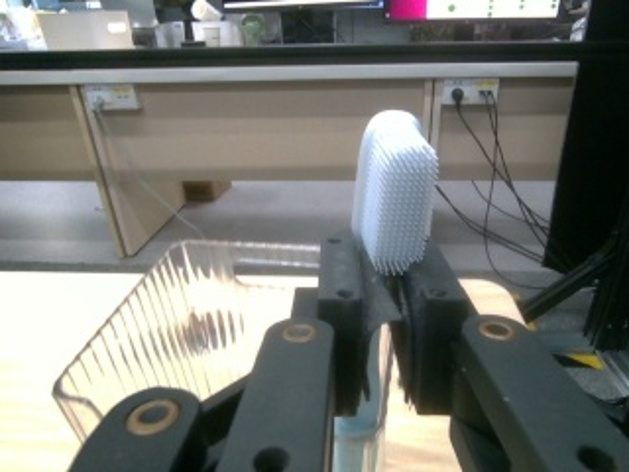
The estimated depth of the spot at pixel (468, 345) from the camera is 6.6 centimetres.
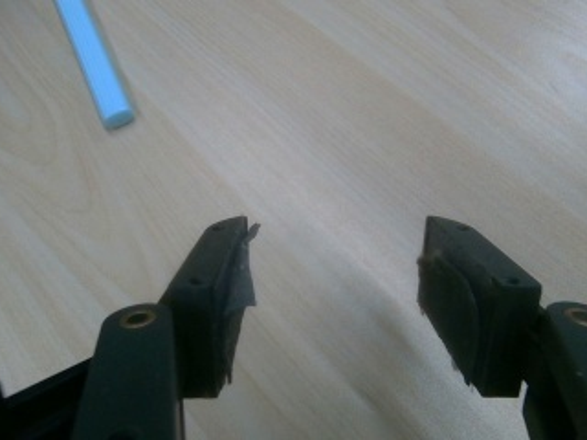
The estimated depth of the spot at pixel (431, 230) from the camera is 9.4 centimetres.
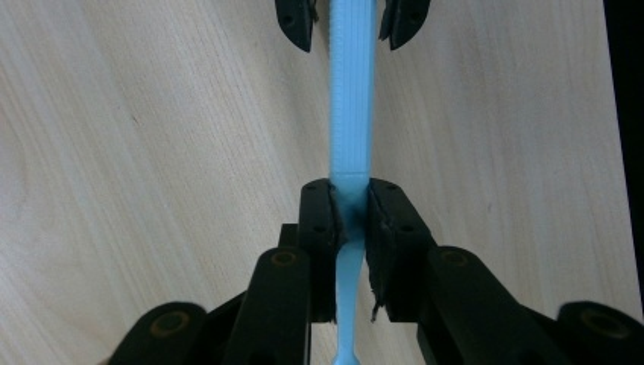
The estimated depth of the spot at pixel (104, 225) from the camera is 14.7 centimetres.
